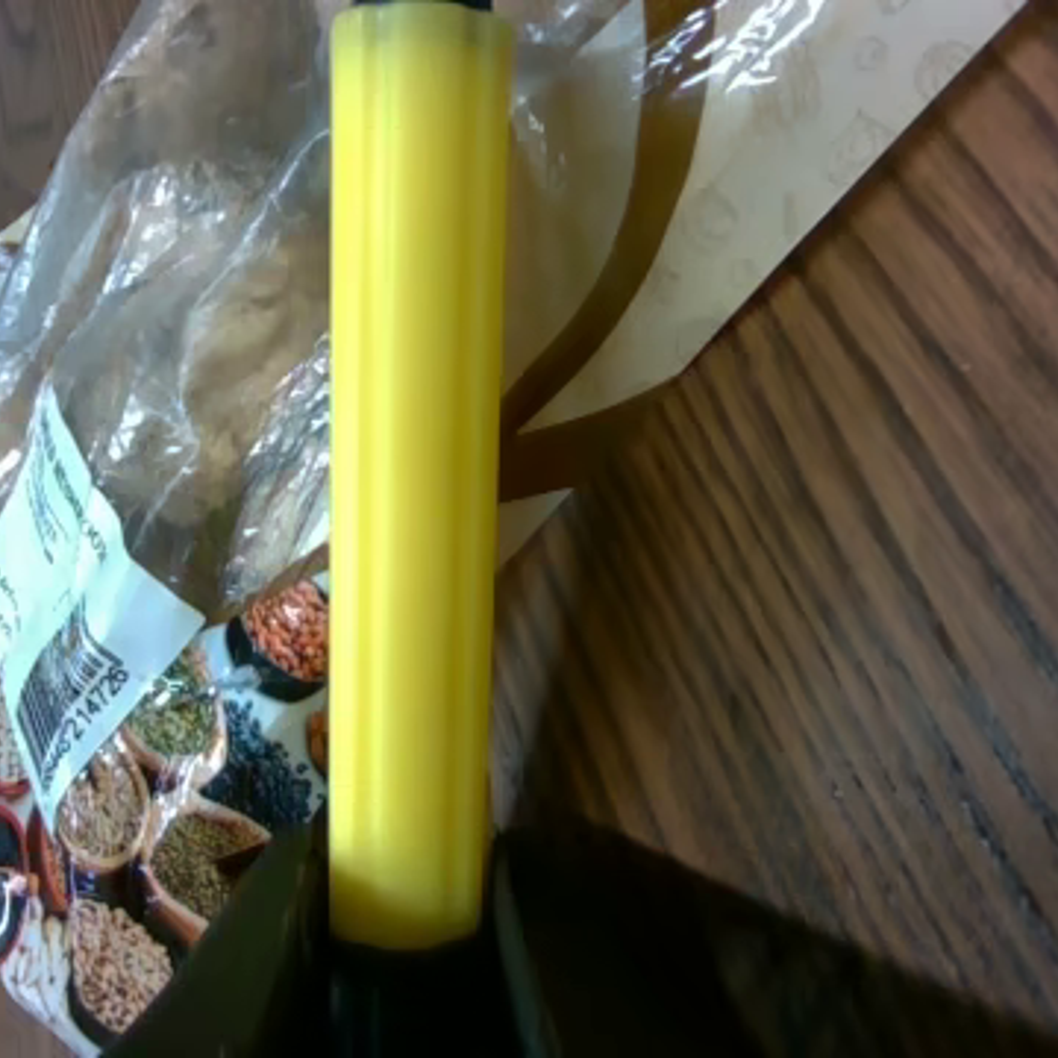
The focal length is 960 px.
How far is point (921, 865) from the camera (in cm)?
7.7
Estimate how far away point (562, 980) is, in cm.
6.3
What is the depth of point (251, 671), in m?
0.105
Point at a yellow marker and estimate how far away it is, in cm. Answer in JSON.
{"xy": [418, 54], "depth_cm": 7.4}
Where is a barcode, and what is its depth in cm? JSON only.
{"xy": [80, 674], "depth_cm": 12.0}
